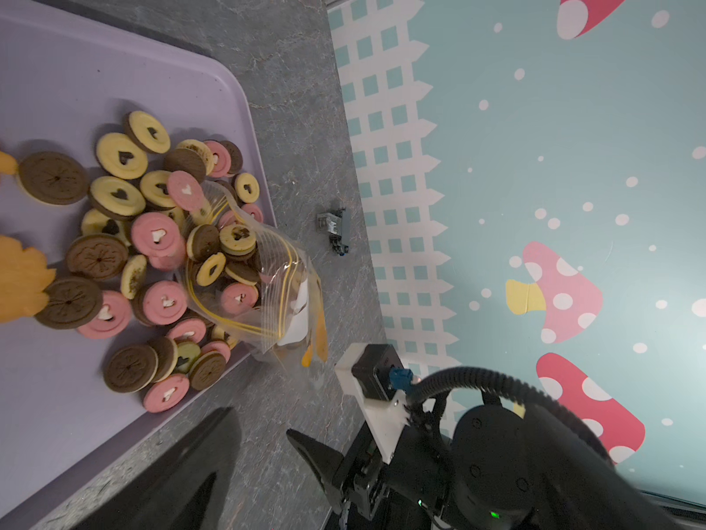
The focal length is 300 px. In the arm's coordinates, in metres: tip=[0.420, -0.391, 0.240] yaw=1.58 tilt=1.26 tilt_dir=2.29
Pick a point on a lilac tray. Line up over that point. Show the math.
Lilac tray: at (50, 74)
Spot straight below the gripper: (45, 377)
Error right in the picture ~ -0.028 m
Error up in the picture ~ 0.175 m
Picture right, in the arm's axes = (cos(yaw), sin(yaw)) = (cos(1.58), sin(1.58)) = (-0.009, 1.000)
Picture up, in the arm's axes = (-sin(yaw), cos(yaw)) = (-1.000, -0.009)
Move = error right * picture right + error up * picture up = -0.028 * (-0.009, 1.000) + 0.175 * (-1.000, -0.009) = (-0.175, -0.030) m
New position = tip + move = (0.420, -0.391) + (-0.175, -0.030) = (0.245, -0.421) m
Length of the move = sqrt((-0.175)**2 + (-0.030)**2) = 0.178 m
Lined up before moving (within 0.02 m)? 0.178 >= 0.02, so no
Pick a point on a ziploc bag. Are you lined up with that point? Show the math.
Ziploc bag: at (282, 326)
Spot straight below the gripper: (45, 377)
Error right in the picture ~ 0.094 m
Error up in the picture ~ 0.028 m
Picture right, in the arm's axes = (cos(yaw), sin(yaw)) = (cos(1.58), sin(1.58)) = (-0.009, 1.000)
Picture up, in the arm's axes = (-sin(yaw), cos(yaw)) = (-1.000, -0.009)
Move = error right * picture right + error up * picture up = 0.094 * (-0.009, 1.000) + 0.028 * (-1.000, -0.009) = (-0.029, 0.094) m
New position = tip + move = (0.420, -0.391) + (-0.029, 0.094) = (0.391, -0.297) m
Length of the move = sqrt((-0.029)**2 + 0.094**2) = 0.098 m
Lined up (within 0.02 m)? 0.098 >= 0.02, so no
